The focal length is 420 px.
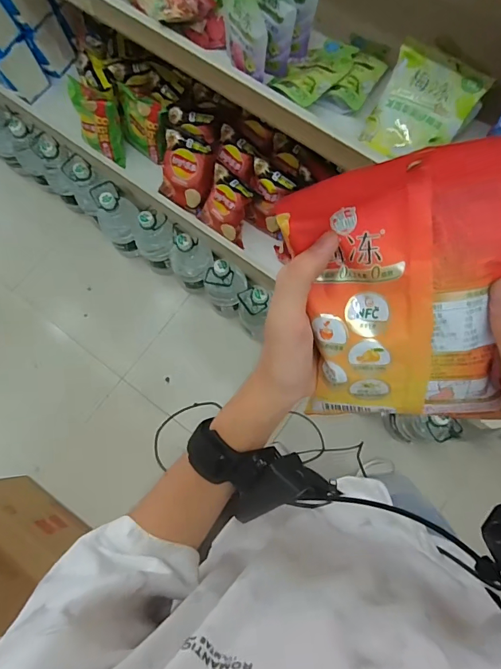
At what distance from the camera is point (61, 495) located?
4.940ft

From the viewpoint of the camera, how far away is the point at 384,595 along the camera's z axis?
0.330 meters

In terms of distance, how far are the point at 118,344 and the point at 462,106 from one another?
143.4 centimetres

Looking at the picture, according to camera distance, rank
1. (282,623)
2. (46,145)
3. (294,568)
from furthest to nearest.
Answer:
1. (46,145)
2. (294,568)
3. (282,623)

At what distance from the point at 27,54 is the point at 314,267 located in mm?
1399

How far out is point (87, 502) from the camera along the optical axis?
1.521m

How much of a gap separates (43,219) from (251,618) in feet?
6.044

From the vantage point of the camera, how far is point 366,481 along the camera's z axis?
0.614 metres

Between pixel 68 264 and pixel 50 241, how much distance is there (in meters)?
0.161

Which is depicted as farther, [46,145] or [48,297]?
[48,297]

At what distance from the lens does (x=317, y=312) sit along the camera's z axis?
0.291 meters

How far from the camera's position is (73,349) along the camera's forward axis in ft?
5.388

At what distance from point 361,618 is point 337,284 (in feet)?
0.737

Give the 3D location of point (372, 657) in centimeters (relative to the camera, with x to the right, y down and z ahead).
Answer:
(7.0, 18.5, 24.2)

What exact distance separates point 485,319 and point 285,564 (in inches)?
9.60

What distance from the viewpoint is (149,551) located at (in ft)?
1.100

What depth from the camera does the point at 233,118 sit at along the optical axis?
3.613 ft

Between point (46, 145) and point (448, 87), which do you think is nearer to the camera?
point (448, 87)

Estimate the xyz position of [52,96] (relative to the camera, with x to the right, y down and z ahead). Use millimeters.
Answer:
(-631, -756, 1344)

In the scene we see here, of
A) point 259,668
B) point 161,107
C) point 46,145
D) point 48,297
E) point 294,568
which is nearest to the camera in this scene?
point 259,668

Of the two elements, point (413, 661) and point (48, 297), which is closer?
point (413, 661)

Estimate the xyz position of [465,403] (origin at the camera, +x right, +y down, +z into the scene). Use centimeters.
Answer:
(15.7, 5.1, 30.9)

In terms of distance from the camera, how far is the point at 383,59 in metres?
0.829
